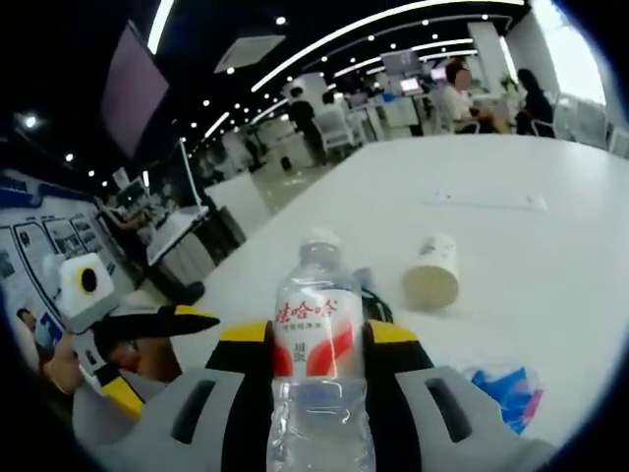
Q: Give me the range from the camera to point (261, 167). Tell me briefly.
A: The distance from the camera to point (261, 167) is 479.3 cm.
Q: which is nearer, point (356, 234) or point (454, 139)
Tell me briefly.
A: Of point (356, 234) and point (454, 139), the camera is closer to point (356, 234).
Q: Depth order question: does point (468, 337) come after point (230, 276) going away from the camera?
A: No.
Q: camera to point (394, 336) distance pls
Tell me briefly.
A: The z-distance from the camera to point (394, 336) is 8.8 cm.
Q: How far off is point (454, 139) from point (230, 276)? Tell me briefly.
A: Point (454, 139) lies at a distance from point (230, 276) of about 95.2 cm.
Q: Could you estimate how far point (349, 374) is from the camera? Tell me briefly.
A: The camera is separated from point (349, 374) by 8.0 cm.
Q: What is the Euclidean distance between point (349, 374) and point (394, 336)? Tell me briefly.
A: A string stretched from point (349, 374) to point (394, 336) would measure 2.8 cm.
